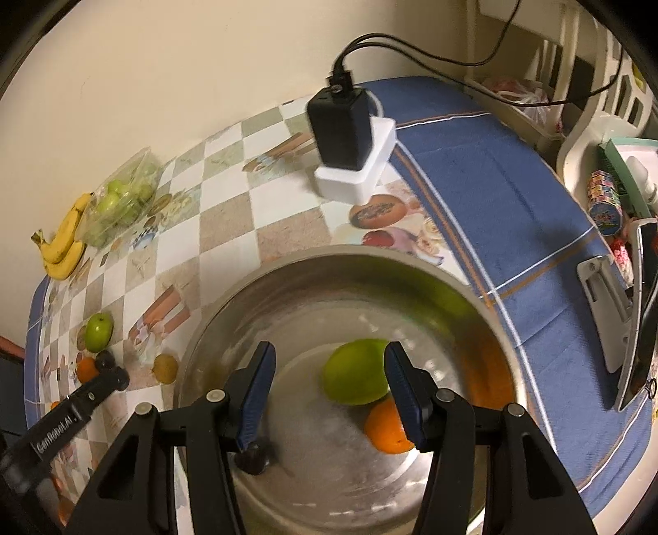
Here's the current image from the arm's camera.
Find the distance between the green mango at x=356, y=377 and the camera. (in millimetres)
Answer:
130
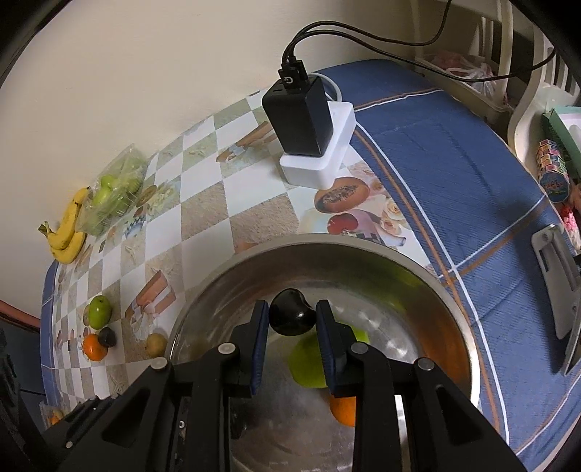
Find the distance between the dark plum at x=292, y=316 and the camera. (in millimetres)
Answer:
115
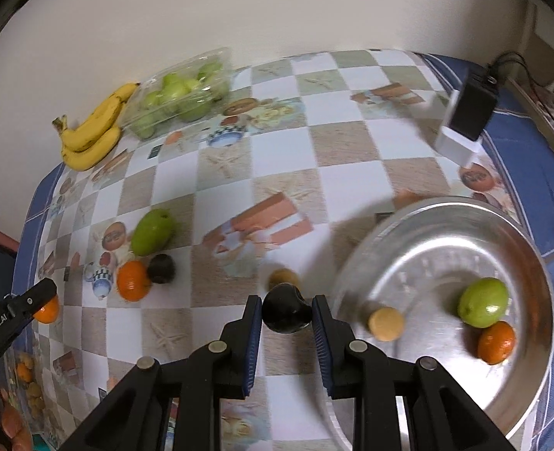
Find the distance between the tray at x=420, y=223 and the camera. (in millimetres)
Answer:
160
